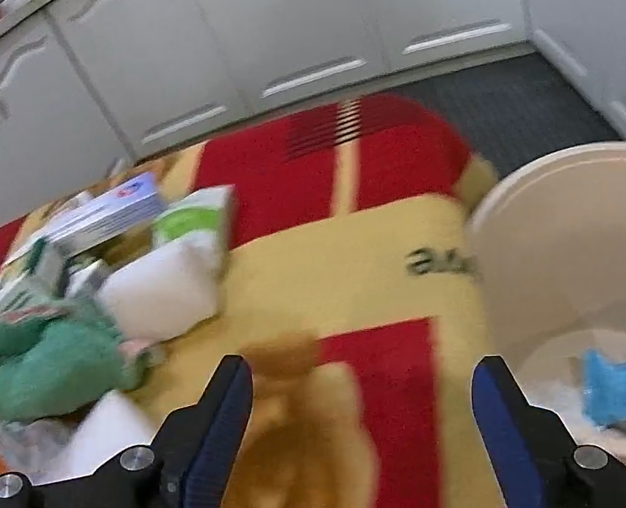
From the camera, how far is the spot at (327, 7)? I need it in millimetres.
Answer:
1191 mm
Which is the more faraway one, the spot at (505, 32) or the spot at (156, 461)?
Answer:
the spot at (505, 32)
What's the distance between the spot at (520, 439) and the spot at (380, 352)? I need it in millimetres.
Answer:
128 mm
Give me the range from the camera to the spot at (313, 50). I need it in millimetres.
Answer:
1295 mm
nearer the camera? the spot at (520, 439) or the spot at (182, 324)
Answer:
the spot at (520, 439)
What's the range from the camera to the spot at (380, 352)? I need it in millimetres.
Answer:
208 mm
